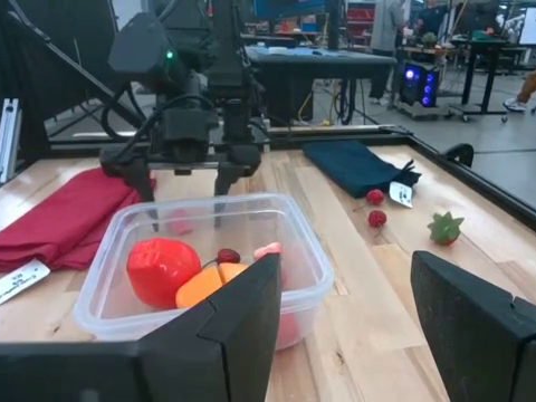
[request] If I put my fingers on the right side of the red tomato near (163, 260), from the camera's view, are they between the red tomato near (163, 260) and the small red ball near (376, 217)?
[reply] yes
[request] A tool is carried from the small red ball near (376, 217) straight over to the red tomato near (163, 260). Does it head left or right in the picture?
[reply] left
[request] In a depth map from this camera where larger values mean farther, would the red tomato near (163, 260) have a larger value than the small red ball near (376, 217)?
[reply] no
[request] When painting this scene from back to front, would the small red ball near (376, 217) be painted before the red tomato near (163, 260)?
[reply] yes
